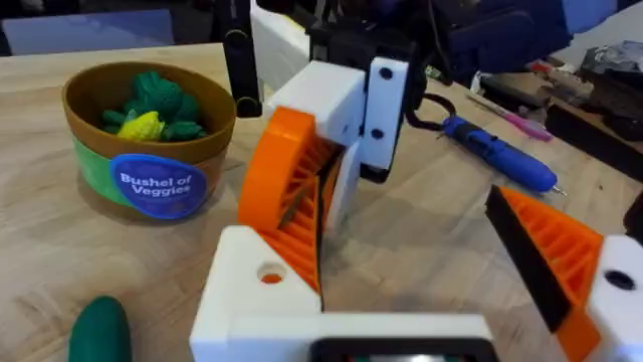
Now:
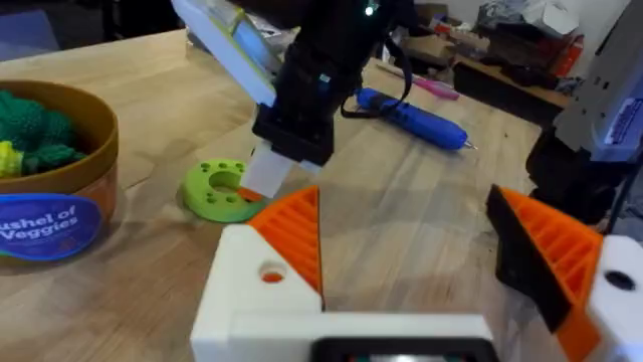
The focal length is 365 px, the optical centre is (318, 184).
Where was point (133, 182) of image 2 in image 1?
[231, 166]
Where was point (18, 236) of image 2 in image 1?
[144, 192]
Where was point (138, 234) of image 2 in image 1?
[228, 213]
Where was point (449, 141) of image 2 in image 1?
[535, 181]
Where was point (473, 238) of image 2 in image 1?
hidden
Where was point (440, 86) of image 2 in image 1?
[531, 125]
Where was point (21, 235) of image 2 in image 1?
[146, 192]
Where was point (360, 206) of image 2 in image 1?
[432, 229]
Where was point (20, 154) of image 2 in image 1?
[162, 124]
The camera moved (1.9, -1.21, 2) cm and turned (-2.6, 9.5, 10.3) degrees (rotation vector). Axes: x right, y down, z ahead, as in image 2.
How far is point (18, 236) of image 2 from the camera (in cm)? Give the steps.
Same point in image 1: (144, 192)
Lens distortion: small
Corrected for the turn = (144, 192) rotated by (2.6, -9.5, -10.3) degrees = (67, 215)
Parallax in x = 67 - 18 = 49 px
Pixels from centre = 67 - 318 = -251 px
Depth = (focal length * move right - pixels from centre * move ahead) / parallax = (365 * 1.9 - (-251) * 2) / 49 = (693.5 - (-502)) / 49 = 1195.5 / 49 = 24.4 cm
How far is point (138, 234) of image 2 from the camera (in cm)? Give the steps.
Same point in image 1: (228, 213)
Lens distortion: small
Corrected for the turn = (228, 213) rotated by (2.6, -9.5, -10.3) degrees = (167, 220)
Parallax in x = 167 - 138 = 29 px
Pixels from centre = 167 - 318 = -151 px
Depth = (focal length * move right - pixels from centre * move ahead) / parallax = (365 * 1.9 - (-151) * 2) / 29 = (693.5 - (-302)) / 29 = 995.5 / 29 = 34.3 cm
